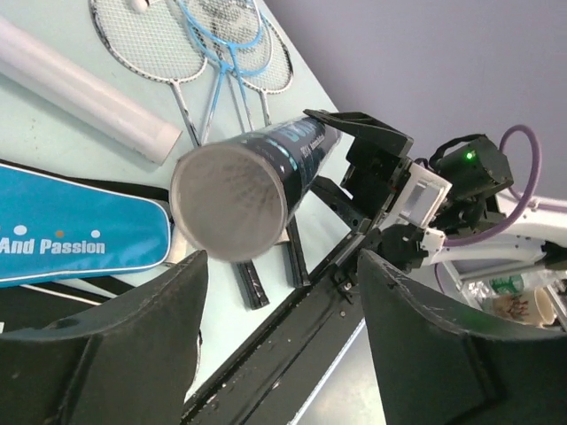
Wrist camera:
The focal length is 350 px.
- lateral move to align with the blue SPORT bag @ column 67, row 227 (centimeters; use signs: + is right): -27
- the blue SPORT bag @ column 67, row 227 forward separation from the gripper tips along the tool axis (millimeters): 177
